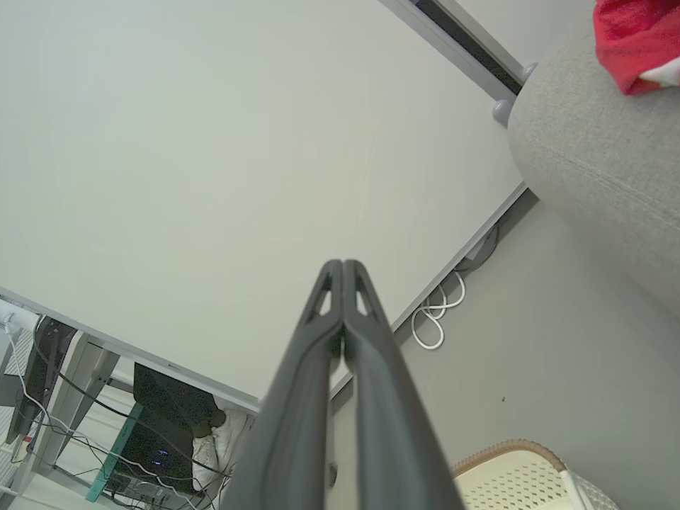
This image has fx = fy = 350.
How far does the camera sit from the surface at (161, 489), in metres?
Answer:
1.661m
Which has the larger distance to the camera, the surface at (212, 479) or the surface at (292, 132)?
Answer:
the surface at (212, 479)
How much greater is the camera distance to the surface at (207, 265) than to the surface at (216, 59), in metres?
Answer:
0.196m
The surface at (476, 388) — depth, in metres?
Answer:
0.691m
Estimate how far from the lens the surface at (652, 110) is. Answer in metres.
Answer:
0.226m
